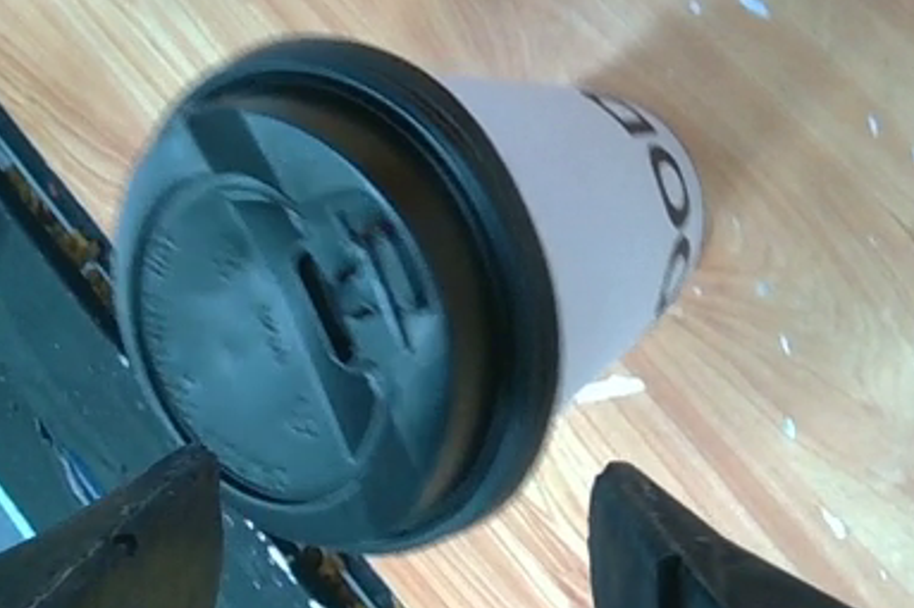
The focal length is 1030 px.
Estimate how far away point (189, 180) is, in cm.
16.9
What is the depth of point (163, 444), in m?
0.393
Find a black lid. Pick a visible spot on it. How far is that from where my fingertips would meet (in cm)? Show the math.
Where the fingertips would meet: at (402, 471), depth ≈ 14.9 cm
Black lid: at (330, 258), depth ≈ 15.7 cm
Ahead = object depth - fingertip depth = 15.7 - 14.9 = 0.8 cm
Right of the fingertips ≈ -1.1 cm
Down from the fingertips ≈ -3.2 cm
Straight-line distance = √(ahead² + right² + down²) = √(0.8² + (-1.1)² + (-3.2)²) = 3.5 cm
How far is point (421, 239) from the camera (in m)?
0.148
